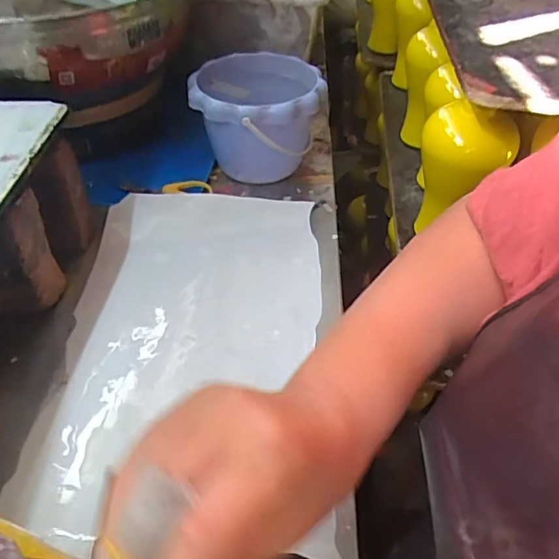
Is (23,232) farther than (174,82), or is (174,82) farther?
(174,82)

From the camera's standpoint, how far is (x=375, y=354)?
0.30 metres

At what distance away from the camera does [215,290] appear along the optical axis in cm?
50.5

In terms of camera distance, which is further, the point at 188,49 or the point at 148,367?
the point at 188,49

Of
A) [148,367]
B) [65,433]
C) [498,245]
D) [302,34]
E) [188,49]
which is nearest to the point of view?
[498,245]

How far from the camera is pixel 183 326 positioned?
18.39 inches

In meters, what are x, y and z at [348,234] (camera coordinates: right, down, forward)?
(0.158, -0.104, 1.193)

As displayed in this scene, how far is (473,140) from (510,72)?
73mm

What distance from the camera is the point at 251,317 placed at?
0.49 m

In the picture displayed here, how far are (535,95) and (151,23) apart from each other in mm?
386

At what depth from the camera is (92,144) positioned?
0.64 meters

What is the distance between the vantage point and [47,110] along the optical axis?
0.49 metres

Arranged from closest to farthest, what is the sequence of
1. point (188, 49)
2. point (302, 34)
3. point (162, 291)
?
point (162, 291)
point (188, 49)
point (302, 34)

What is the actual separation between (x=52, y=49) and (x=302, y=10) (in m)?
0.37

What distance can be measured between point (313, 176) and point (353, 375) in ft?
1.37

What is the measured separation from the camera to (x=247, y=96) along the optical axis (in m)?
0.65

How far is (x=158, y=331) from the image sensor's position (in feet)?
1.51

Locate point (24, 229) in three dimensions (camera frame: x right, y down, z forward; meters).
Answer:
(-0.210, -0.041, 0.428)

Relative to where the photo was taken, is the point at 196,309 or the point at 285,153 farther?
the point at 285,153

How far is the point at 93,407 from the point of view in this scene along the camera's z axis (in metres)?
0.42

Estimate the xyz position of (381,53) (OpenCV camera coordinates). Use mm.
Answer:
(233, -517, 1193)

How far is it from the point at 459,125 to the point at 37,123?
1.383 ft

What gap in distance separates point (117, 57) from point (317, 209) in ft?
0.88
